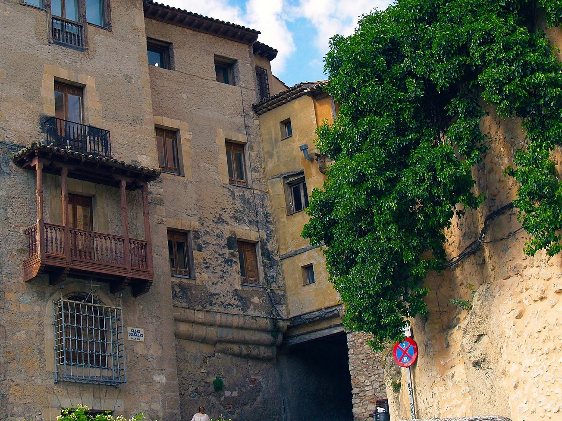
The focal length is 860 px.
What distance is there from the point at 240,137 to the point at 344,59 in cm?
887

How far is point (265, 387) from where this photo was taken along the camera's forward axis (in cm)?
2541

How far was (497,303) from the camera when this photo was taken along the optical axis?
685 inches

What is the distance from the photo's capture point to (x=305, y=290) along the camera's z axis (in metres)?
26.1

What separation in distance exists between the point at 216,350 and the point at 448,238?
814 cm

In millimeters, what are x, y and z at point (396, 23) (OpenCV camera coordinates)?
(2515, -4090, 18900)

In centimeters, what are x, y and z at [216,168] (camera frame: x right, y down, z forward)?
(-197, -129, 2637)

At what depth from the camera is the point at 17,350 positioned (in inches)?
749

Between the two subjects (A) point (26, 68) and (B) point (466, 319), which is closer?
(B) point (466, 319)

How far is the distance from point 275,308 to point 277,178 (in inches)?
167

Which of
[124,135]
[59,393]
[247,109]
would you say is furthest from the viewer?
[247,109]

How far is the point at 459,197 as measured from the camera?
17.5 metres

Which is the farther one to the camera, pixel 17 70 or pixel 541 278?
pixel 17 70

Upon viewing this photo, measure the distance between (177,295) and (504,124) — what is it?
10255 millimetres

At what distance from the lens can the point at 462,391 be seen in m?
18.3

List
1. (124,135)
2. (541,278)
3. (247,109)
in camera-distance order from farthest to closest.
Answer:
(247,109) → (124,135) → (541,278)

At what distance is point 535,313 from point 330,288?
994 cm

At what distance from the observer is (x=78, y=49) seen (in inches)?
911

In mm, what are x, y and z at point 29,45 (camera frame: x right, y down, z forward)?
(-6512, -4260, 22036)

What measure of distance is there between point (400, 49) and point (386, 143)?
2.15 metres

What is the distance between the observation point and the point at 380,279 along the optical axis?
18.3 metres

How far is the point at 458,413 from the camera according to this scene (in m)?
18.3

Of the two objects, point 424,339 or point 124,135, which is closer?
point 424,339
